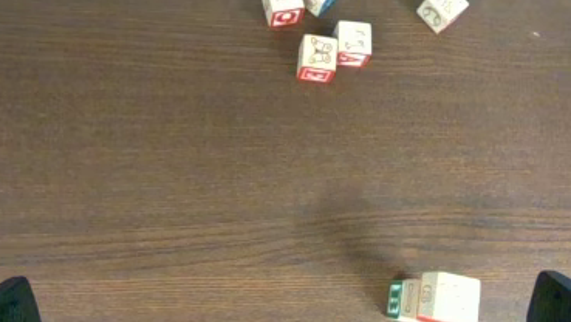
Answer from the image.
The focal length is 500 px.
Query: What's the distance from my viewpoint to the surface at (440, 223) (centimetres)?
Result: Around 44.3 cm
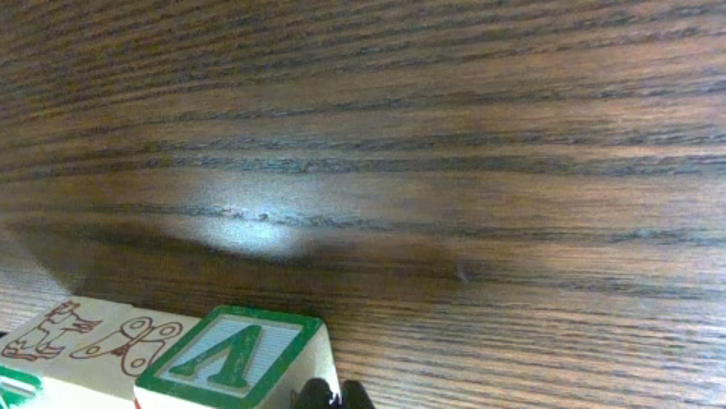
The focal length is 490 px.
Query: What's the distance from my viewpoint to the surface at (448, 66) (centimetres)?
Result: Around 7.6 cm
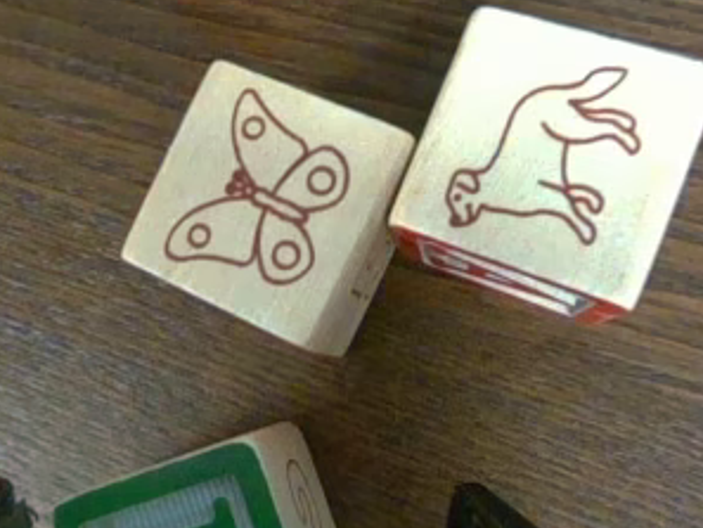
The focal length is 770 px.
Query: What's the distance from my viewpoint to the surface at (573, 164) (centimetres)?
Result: Around 9.6 cm
